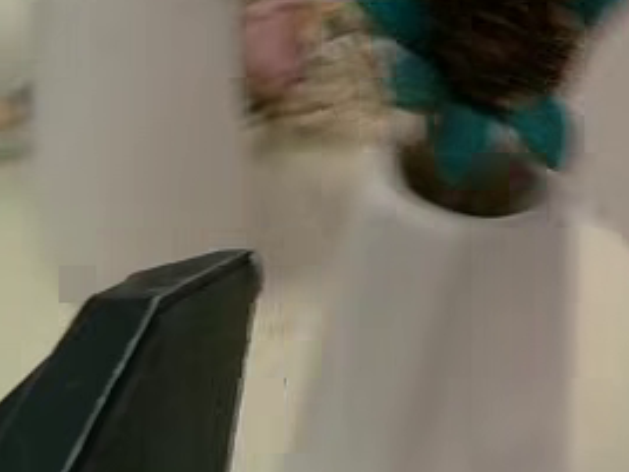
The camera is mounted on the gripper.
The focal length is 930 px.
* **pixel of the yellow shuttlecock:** not in the image
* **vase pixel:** (437, 405)
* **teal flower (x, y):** (501, 27)
